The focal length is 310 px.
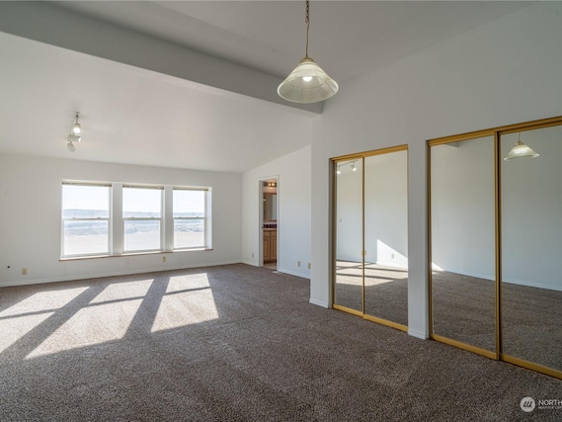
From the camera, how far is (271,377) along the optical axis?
2511 mm

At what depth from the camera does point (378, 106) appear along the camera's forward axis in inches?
148

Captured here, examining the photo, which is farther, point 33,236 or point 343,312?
point 33,236

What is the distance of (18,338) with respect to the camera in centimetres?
329

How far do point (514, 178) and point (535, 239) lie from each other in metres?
0.57

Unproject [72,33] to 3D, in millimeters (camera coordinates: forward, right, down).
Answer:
(2530, -1689, -1439)

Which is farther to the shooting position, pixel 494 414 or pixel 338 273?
pixel 338 273

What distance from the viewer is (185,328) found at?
11.8 feet

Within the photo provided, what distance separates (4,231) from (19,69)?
3.79 metres

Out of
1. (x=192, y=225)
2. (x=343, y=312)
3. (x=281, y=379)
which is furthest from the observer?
(x=192, y=225)

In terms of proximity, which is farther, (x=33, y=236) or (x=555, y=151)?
(x=33, y=236)

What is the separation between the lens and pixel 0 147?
5.17m

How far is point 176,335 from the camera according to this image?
339cm

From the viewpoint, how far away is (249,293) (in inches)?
203

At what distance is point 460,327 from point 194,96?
392 cm

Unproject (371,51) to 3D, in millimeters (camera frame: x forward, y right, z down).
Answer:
(3312, 951, -1667)

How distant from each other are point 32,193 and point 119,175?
151cm

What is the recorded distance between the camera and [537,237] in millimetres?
2778

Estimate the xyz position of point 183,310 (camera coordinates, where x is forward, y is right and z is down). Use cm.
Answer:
(423, -132, 135)

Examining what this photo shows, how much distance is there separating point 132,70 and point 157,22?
0.51 m

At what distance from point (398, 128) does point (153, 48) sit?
2666 mm

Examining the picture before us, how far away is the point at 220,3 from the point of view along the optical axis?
2.45 metres

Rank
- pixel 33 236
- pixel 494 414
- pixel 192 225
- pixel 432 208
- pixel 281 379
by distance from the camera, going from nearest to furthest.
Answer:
pixel 494 414
pixel 281 379
pixel 432 208
pixel 33 236
pixel 192 225
